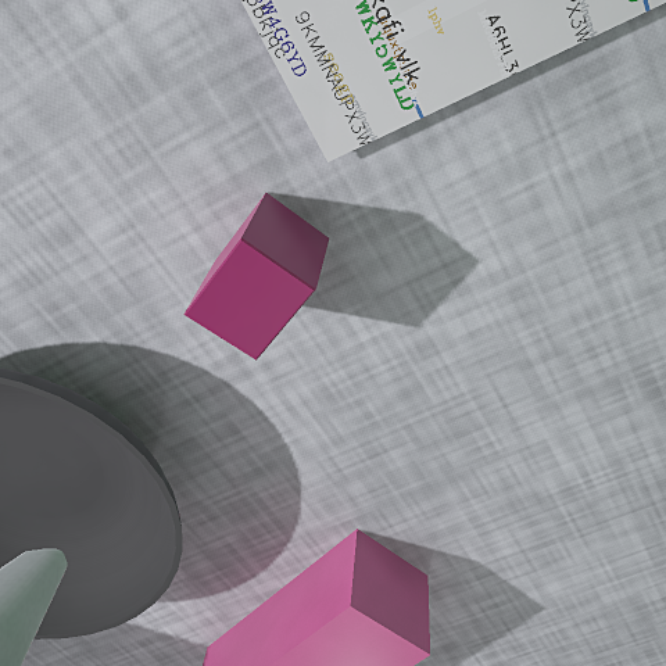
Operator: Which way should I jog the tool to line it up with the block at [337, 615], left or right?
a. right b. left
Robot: b. left
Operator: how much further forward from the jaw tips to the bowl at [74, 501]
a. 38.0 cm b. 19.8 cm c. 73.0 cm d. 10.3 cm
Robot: b. 19.8 cm
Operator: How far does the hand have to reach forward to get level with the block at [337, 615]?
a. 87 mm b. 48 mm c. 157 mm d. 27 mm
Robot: c. 157 mm
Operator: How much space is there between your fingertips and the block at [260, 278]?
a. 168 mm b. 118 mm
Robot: a. 168 mm
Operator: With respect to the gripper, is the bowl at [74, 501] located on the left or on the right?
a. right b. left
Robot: b. left
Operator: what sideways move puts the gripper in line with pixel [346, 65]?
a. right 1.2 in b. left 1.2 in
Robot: b. left 1.2 in
